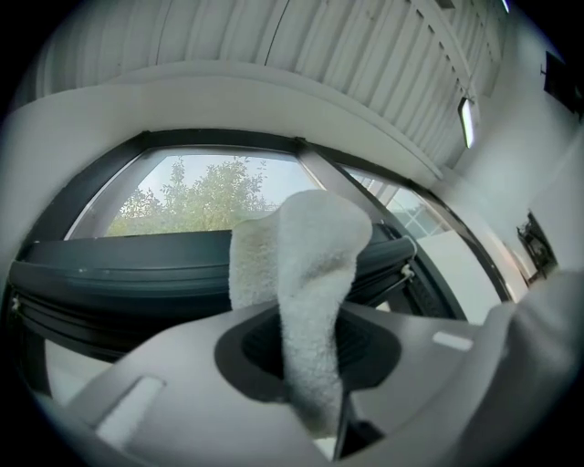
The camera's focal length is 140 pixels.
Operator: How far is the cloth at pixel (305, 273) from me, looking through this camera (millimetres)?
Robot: 89 mm or so.
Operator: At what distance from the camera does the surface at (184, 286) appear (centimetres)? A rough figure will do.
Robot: It's roughly 12 cm from the lens.
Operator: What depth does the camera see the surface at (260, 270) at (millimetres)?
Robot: Its depth is about 112 mm.
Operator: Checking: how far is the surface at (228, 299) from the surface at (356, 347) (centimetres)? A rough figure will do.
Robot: 12 cm
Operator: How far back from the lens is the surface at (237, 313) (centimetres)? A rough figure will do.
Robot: About 7 cm from the camera.
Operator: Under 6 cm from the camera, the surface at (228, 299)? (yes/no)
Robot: no
